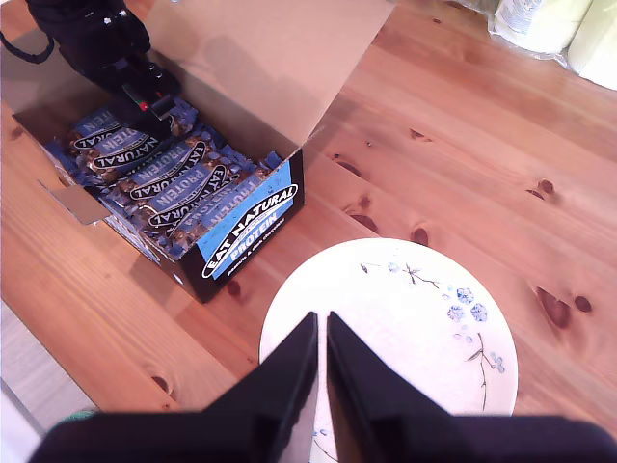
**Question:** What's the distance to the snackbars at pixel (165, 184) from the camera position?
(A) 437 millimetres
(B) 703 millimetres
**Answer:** A

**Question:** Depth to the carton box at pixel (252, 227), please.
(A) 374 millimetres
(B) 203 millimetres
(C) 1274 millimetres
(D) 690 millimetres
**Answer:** A

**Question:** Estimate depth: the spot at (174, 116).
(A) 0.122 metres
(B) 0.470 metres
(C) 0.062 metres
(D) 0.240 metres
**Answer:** B

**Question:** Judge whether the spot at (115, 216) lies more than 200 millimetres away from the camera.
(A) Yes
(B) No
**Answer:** A

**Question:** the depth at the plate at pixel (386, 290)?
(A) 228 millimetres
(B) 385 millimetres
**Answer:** B

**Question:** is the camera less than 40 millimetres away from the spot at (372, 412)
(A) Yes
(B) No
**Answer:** B

